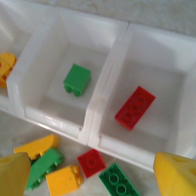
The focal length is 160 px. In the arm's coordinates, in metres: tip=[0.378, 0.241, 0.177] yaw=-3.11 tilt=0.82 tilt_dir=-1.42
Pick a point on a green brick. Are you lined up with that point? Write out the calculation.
Green brick: at (117, 184)
Spot straight below the gripper: (105, 159)
Offset right in the image ≈ 0.016 m
Offset up in the image ≈ -0.032 m
Image right, in the arm's axes = (cos(yaw), sin(yaw)) = (cos(-3.11), sin(-3.11)) = (-1.000, -0.032)
Image up, in the arm's axes = (-sin(yaw), cos(yaw)) = (0.032, -1.000)
Move = offset right × image right + offset up × image up = 0.016 × (-1.000, -0.032) + (-0.032) × (0.032, -1.000) = (-0.017, 0.031) m
Goal = tip + move = (0.378, 0.241) + (-0.017, 0.031) = (0.361, 0.272) m
Length of the move = √((-0.017)² + 0.031²) = 0.035 m
Lined up (within 0.02 m)? 0.035 ≥ 0.02, so no
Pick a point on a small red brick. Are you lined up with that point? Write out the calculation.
Small red brick: at (91, 162)
Spot straight below the gripper: (105, 159)
Offset right in the image ≈ -0.020 m
Offset up in the image ≈ -0.003 m
Image right, in the arm's axes = (cos(yaw), sin(yaw)) = (cos(-3.11), sin(-3.11)) = (-1.000, -0.032)
Image up, in the arm's axes = (-sin(yaw), cos(yaw)) = (0.032, -1.000)
Move = offset right × image right + offset up × image up = -0.020 × (-1.000, -0.032) + (-0.003) × (0.032, -1.000) = (0.020, 0.004) m
Goal = tip + move = (0.378, 0.241) + (0.020, 0.004) = (0.398, 0.245) m
Length of the move = √(0.020² + 0.004²) = 0.02040 m
Lined up (within 0.02 m)? 0.02040 ≥ 0.02, so no
